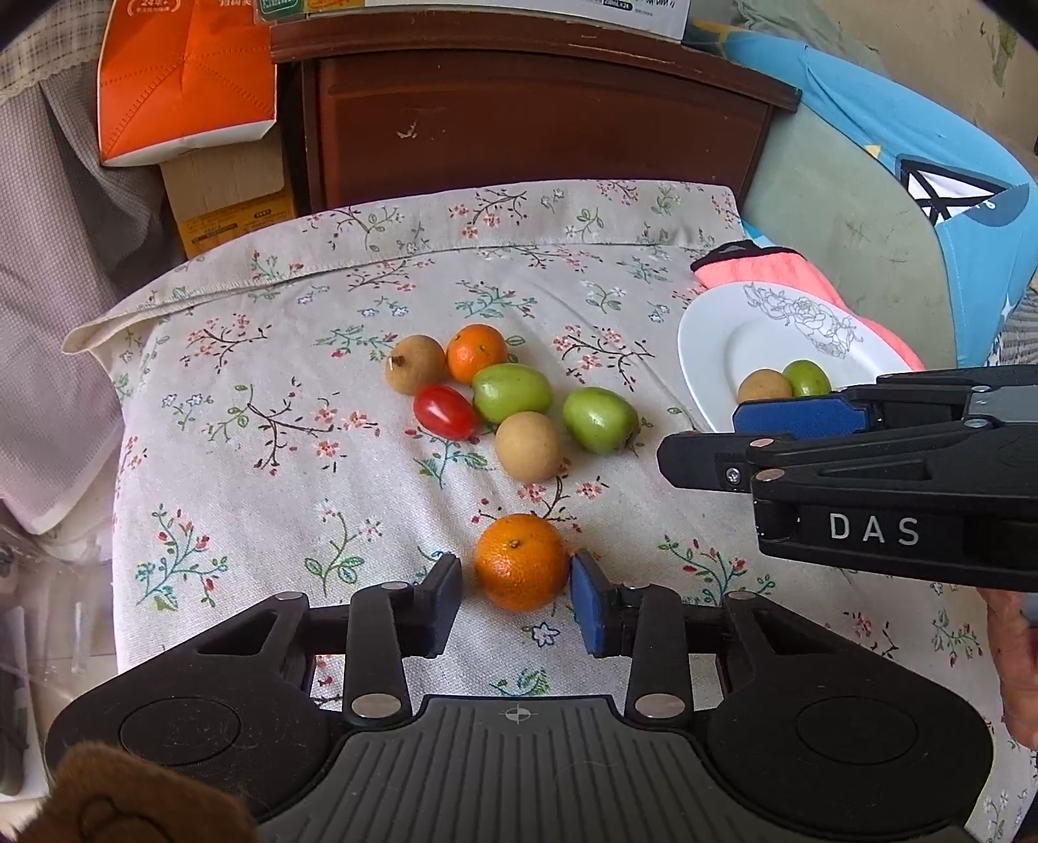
(1) Tell me the distance between the camera and the flowered cloth @ [272, 466].
Solution: 19.4 cm
(2) Tell me the distance between the camera and the cherry tomato @ [445, 411].
Solution: 20.5 cm
(3) Tell me the distance between the camera and the white plate @ [740, 329].
Solution: 28.0 cm
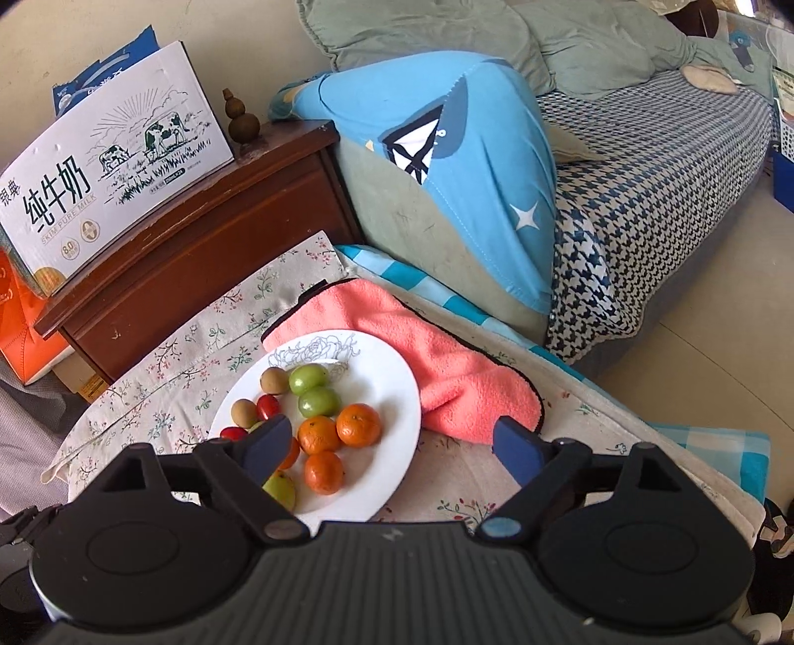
(4) Tell me the distance between the camera and the white plate @ [367, 370].
Solution: 31.4 cm
(5) Tell me the distance between the camera and the orange @ [357, 421].
Solution: 25.9 cm
(6) Tell me the distance between the camera and the green fruit @ [307, 377].
Solution: 30.5 cm
